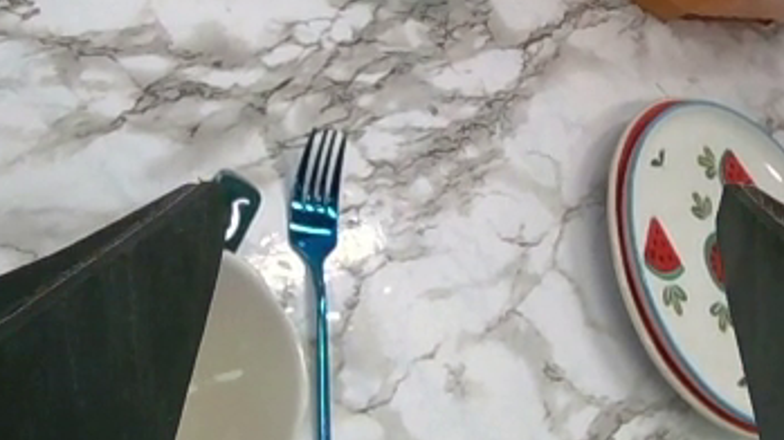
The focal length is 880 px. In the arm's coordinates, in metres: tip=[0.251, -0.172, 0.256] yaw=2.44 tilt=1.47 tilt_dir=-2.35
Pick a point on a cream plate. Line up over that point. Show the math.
Cream plate: at (243, 409)
Spot straight below the gripper: (83, 438)
Error right in the picture ≈ 0.022 m
Error up in the picture ≈ -0.004 m
Picture right, in the arm's axes = (cos(yaw), sin(yaw)) = (cos(2.44), sin(2.44)) = (-0.764, 0.645)
Picture up, in the arm's axes = (-sin(yaw), cos(yaw)) = (-0.645, -0.764)
Move = error right × picture right + error up × picture up = 0.022 × (-0.764, 0.645) + (-0.004) × (-0.645, -0.764) = (-0.014, 0.017) m
Target = tip + move = (0.251, -0.172) + (-0.014, 0.017) = (0.237, -0.155) m
Distance to move = √((-0.014)² + 0.017²) = 0.022 m
Lined up already (within 0.02 m)? 0.022 ≥ 0.02, so no
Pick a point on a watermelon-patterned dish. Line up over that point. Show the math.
Watermelon-patterned dish: at (688, 147)
Spot straight below the gripper: (83, 438)
Error right in the picture ≈ 0.316 m
Error up in the picture ≈ 0.215 m
Picture right, in the arm's axes = (cos(yaw), sin(yaw)) = (cos(2.44), sin(2.44)) = (-0.764, 0.645)
Picture up, in the arm's axes = (-sin(yaw), cos(yaw)) = (-0.645, -0.764)
Move = error right × picture right + error up × picture up = 0.316 × (-0.764, 0.645) + 0.215 × (-0.645, -0.764) = (-0.380, 0.040) m
Target = tip + move = (0.251, -0.172) + (-0.380, 0.040) = (-0.129, -0.132) m
Distance to move = √((-0.380)² + 0.040²) = 0.382 m
Lined up already (within 0.02 m)? 0.382 ≥ 0.02, so no
